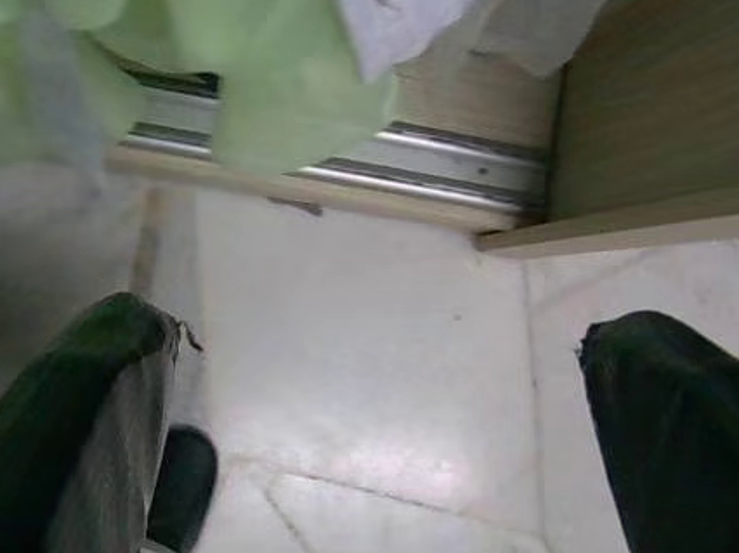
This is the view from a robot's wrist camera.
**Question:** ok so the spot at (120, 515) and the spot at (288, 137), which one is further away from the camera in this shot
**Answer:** The spot at (288, 137).

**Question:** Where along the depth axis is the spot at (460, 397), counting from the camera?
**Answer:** 0.663 m.

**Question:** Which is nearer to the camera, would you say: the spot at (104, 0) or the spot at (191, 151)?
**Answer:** The spot at (104, 0).

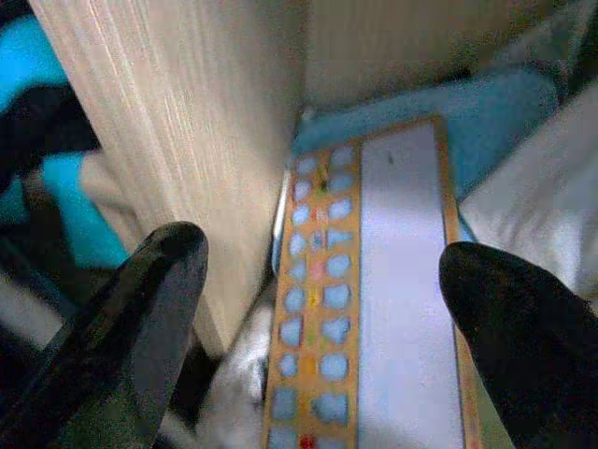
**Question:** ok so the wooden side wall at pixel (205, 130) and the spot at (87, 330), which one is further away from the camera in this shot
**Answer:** The wooden side wall at pixel (205, 130).

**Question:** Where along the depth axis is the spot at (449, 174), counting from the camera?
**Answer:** 0.415 m.

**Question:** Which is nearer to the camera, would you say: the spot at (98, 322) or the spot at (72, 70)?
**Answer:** The spot at (98, 322).

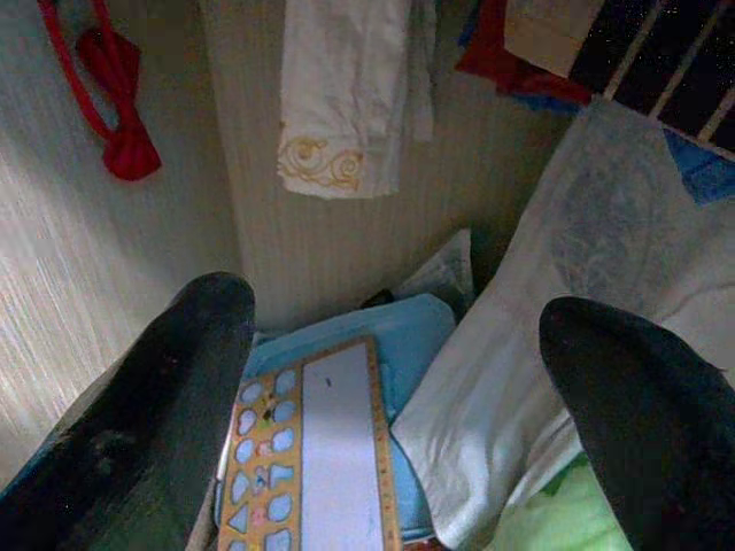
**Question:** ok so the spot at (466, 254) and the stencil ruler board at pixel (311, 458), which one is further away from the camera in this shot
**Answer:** The spot at (466, 254).

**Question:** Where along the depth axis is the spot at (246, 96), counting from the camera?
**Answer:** 0.511 m.

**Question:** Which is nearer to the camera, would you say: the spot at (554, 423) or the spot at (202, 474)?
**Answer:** The spot at (202, 474).

